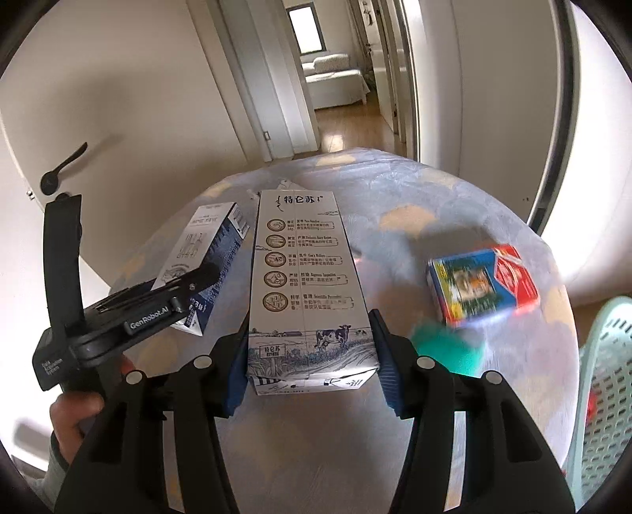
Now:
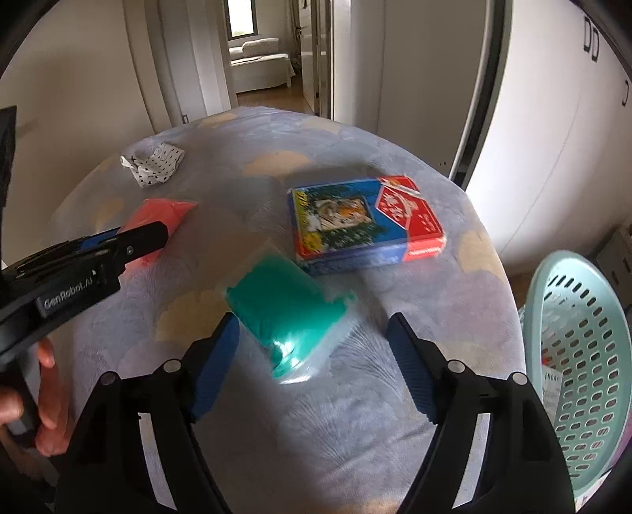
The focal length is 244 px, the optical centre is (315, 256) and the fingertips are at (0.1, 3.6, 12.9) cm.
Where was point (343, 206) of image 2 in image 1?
[473, 277]
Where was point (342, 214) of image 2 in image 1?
[473, 285]
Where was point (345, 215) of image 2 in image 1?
[475, 286]
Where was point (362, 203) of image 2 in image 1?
[485, 274]
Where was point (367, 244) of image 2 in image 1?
[492, 309]
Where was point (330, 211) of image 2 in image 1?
[465, 282]
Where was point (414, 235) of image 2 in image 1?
[520, 299]
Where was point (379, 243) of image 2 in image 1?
[498, 308]
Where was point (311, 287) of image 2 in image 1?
[462, 344]
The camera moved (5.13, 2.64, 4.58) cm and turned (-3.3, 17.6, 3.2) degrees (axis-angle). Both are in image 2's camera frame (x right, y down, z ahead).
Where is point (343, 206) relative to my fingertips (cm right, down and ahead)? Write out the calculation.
In image 1: (473, 277)
Lens distortion: noticeable, but triangulation still works here
With the camera's turn undone = (473, 277) rotated by (3.3, -17.6, -3.2) degrees = (382, 255)
Parallax in y = 255 − 206 = 49 px
Pixels from centre = 255 − 256 = -1 px
Depth = (focal length × move down − pixels from centre × move ahead) ÷ parallax = (244 × 2.64 − (-1) × 4.58) ÷ 49 = (644.16 − (-4.58)) ÷ 49 = 648.74 ÷ 49 = 13.2 cm
Right of the camera = (x − centre x) × depth ÷ focal length = (343 − 315) × 13.2 ÷ 244 = 1.5 cm
Down from the camera = (y − centre y) × depth ÷ focal length = (206 − 256) × 13.2 ÷ 244 = -2.7 cm
Offset = (right, down, depth) − fingertips = (1.5, -2.7, 13.2) − (0.1, 3.6, 12.9) = (1.4, -6.3, 0.3) cm
Would closing now pinch that exact spot? no
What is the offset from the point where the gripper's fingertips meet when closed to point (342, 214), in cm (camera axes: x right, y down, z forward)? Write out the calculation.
In image 1: (473, 285)
Lens distortion: noticeable, but triangulation still works here
With the camera's turn undone = (473, 285) rotated by (3.3, -17.6, -3.2) degrees = (382, 262)
Parallax in y = 262 − 214 = 48 px
Pixels from centre = 262 − 256 = 6 px
Depth = (focal length × move down − pixels from centre × move ahead) ÷ parallax = (244 × 2.64 − 6 × 4.58) ÷ 48 = (644.16 − 27.48) ÷ 48 = 616.68 ÷ 48 = 12.8 cm
Right of the camera = (x − centre x) × depth ÷ focal length = (342 − 315) × 12.8 ÷ 244 = 1.4 cm
Down from the camera = (y − centre y) × depth ÷ focal length = (214 − 256) × 12.8 ÷ 244 = -2.2 cm
Offset = (right, down, depth) − fingertips = (1.4, -2.2, 12.8) − (0.1, 3.6, 12.9) = (1.3, -5.8, -0.1) cm
Would closing now pinch that exact spot? no
